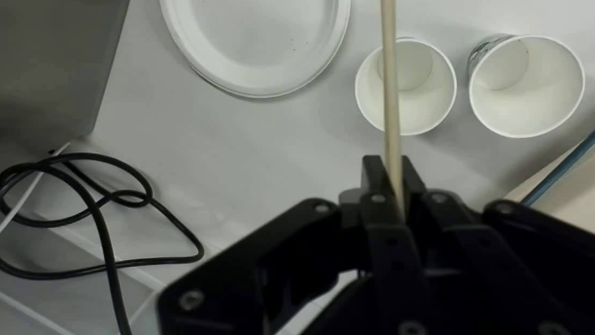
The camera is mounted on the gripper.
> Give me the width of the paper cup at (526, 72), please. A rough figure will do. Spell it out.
five inches
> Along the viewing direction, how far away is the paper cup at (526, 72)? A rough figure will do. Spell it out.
sixteen inches
